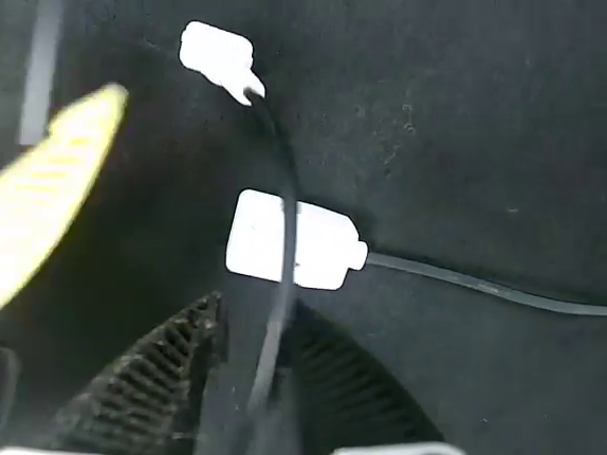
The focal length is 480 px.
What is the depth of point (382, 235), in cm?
20.1
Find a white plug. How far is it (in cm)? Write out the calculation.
Location: (213, 52)
Edges: (184, 32), (263, 83)
Span in pixels = sqrt((263 - 184)^2 + (83 - 32)^2) = 94 px
Actual span ≈ 3.4 cm
Depth = focal length * actual span / span in pixels = 480 * 3.4 / 94 = 17.4 cm
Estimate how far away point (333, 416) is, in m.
0.09
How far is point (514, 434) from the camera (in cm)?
23.6
